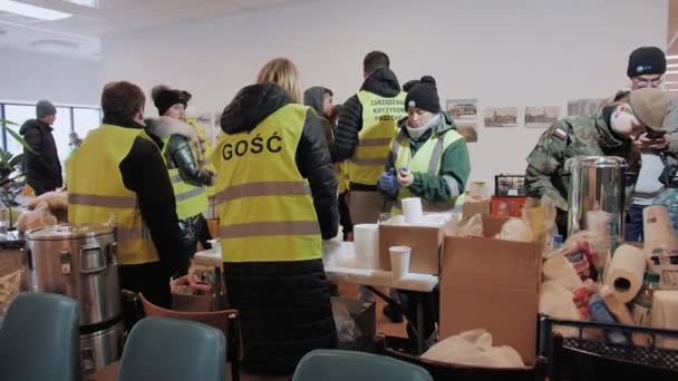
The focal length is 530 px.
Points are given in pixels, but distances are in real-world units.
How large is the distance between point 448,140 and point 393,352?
164cm

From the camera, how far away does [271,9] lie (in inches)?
218

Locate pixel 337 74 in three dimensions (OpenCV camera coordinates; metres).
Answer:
(-0.02, -1.16, 5.27)

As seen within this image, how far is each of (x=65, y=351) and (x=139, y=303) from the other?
65 centimetres

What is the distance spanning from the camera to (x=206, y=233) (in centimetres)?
462

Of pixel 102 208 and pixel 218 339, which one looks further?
pixel 102 208

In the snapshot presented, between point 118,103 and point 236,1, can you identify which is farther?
point 236,1

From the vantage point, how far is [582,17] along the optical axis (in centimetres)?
409

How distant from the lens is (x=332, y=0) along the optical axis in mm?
5164

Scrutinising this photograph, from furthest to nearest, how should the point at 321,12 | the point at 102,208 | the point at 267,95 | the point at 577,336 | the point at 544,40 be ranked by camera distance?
1. the point at 321,12
2. the point at 544,40
3. the point at 102,208
4. the point at 267,95
5. the point at 577,336

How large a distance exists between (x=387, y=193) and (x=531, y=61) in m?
2.44

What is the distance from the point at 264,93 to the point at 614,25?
130 inches

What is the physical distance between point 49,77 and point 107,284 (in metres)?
8.11

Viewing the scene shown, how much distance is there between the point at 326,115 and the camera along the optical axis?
4289 millimetres

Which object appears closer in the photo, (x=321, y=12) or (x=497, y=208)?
(x=497, y=208)

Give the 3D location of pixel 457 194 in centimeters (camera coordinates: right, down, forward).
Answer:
(56, 2, 250)

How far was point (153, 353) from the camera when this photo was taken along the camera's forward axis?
1.31m

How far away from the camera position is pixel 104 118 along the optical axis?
2.29m

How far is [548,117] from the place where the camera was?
434cm

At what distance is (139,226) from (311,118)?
92cm

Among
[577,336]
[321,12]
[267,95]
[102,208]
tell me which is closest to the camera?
[577,336]

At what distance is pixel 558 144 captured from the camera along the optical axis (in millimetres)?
2197

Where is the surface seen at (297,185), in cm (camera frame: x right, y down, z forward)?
(-15, -2, 185)
